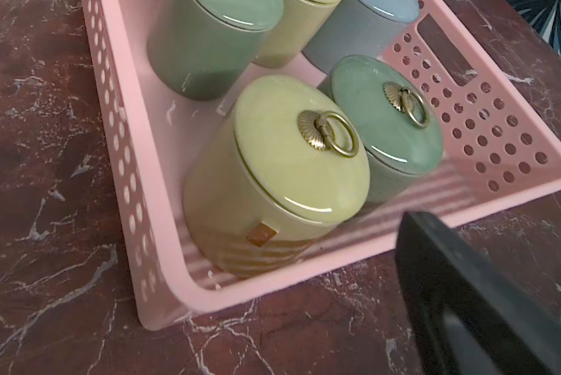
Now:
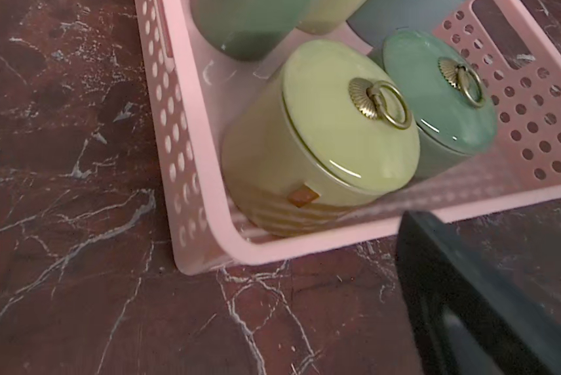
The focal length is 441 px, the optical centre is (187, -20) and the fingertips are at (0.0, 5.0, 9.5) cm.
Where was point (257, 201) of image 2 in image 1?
[220, 245]
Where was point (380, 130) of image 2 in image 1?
[330, 160]
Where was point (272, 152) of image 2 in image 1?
[228, 193]
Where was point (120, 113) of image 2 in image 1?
[78, 168]
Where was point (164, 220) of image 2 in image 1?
[126, 275]
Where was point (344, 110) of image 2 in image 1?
[294, 144]
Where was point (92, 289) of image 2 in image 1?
[52, 358]
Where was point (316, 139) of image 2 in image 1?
[268, 175]
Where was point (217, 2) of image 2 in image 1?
[171, 44]
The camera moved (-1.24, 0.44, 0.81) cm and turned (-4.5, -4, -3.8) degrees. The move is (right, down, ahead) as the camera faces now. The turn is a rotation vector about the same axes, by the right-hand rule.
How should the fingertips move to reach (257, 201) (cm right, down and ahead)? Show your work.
In image 1: (220, 245)
Lens distortion: small
With the camera's turn undone = (220, 245) rotated by (4.5, 4, 3.8) degrees = (233, 204)
Parallax in x = 233 - 257 = -24 px
Pixels from centre = 233 - 187 = 46 px
Depth = (focal length × move right - pixels from centre × move ahead) / parallax = (441 × (-1.24) - 46 × 0.81) / (-24) = (-546.84 - 37.26) / (-24) = -584.1 / (-24) = 24.3 cm
Right of the camera ≈ 3.9 cm
Down from the camera ≈ 11.4 cm
From the fingertips = (right, down, depth) - fingertips = (3.9, 11.4, 24.3) - (0.0, 5.0, 9.5) = (3.9, 6.4, 14.8) cm
Is that point where the fingertips would close? no
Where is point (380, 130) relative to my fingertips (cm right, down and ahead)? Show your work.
In image 1: (330, 160)
Lens distortion: small
With the camera's turn undone = (330, 160) rotated by (4.5, 4, 3.8) degrees = (349, 134)
Parallax in x = 349 - 380 = -31 px
Pixels from centre = 349 - 187 = 162 px
Depth = (focal length × move right - pixels from centre × move ahead) / parallax = (441 × (-1.24) - 162 × 0.81) / (-31) = (-546.84 - 131.22) / (-31) = -678.06 / (-31) = 21.9 cm
Right of the camera ≈ 9.6 cm
Down from the camera ≈ 6.9 cm
From the fingertips = (right, down, depth) - fingertips = (9.6, 6.9, 21.9) - (0.0, 5.0, 9.5) = (9.6, 1.9, 12.4) cm
Is that point where the fingertips would close? no
